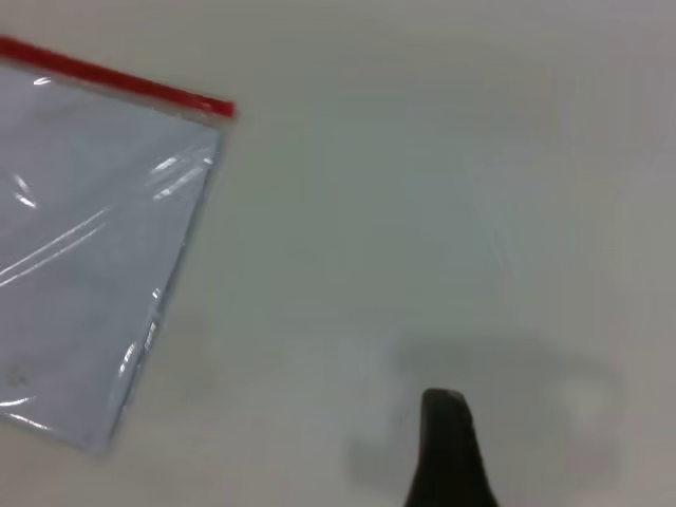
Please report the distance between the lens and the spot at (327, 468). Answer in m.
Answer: 0.391 meters
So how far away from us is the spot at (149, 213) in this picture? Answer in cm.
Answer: 42.4 centimeters
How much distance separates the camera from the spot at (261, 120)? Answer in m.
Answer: 0.434 meters
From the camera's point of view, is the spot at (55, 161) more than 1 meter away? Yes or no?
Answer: no
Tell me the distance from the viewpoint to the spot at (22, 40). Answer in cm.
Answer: 44.8 centimeters
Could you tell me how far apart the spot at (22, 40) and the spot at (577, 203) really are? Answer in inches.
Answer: 15.4 inches
